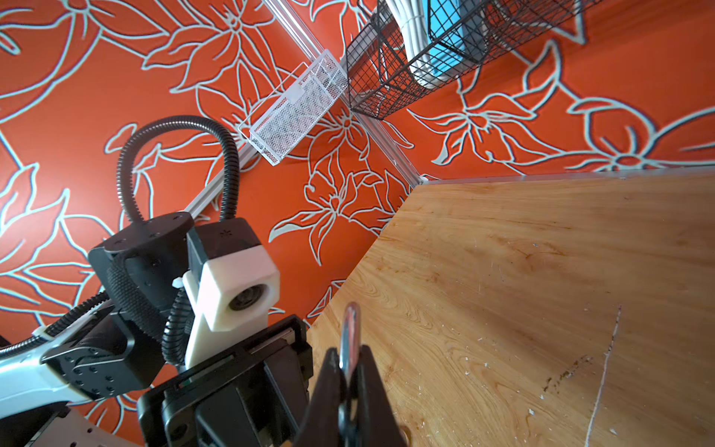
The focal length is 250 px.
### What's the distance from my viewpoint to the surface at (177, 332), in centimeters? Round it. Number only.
15

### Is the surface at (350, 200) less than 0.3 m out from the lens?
no

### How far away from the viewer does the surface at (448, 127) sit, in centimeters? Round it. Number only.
58

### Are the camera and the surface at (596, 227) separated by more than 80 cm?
no

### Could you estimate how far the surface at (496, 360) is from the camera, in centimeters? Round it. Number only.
32

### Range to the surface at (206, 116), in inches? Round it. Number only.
25

